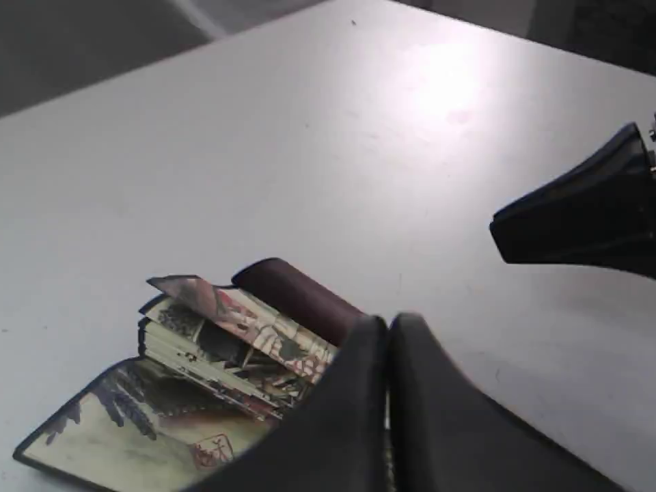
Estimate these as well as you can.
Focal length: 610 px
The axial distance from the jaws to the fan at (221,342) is 0.115 m.
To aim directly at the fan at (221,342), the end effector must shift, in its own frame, down.
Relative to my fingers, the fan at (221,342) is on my left.
